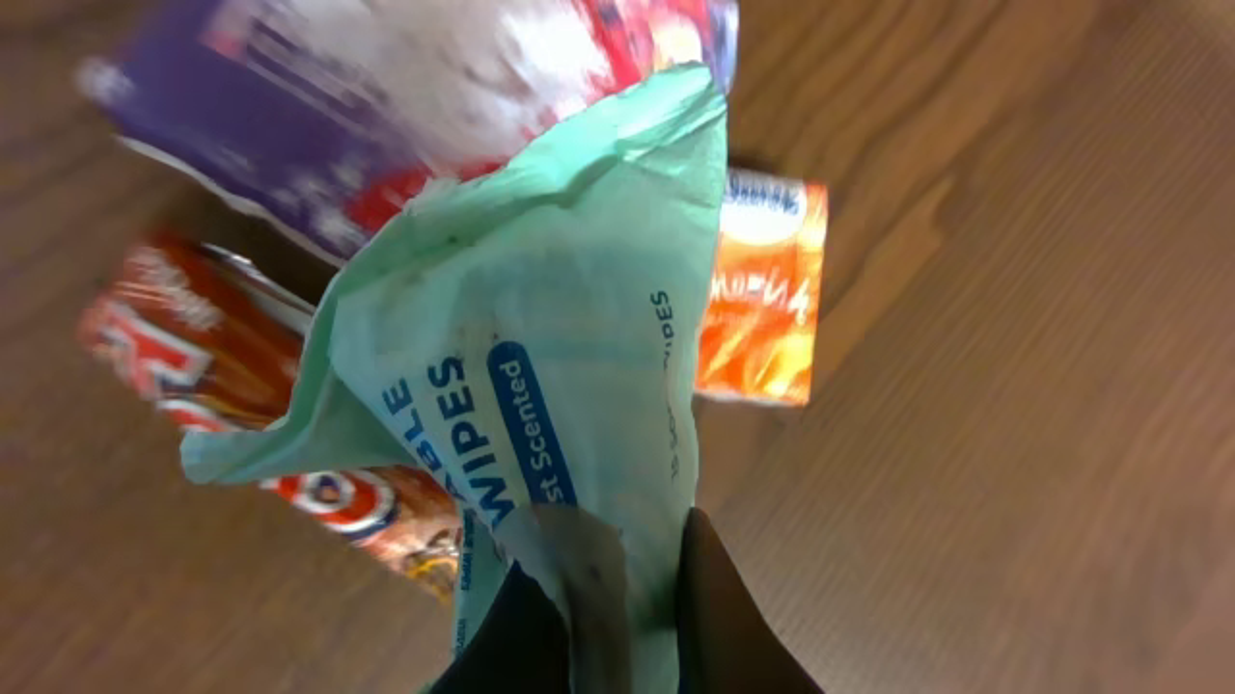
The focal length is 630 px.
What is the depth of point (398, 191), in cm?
16.0
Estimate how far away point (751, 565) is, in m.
0.223
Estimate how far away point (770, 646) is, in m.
0.059
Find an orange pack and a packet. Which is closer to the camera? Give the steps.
Orange pack: pixel (757, 344), depth ≈ 20.4 cm
Packet: pixel (195, 326), depth ≈ 17.9 cm
Depths: 17.9 < 20.4
Closer to the camera: packet
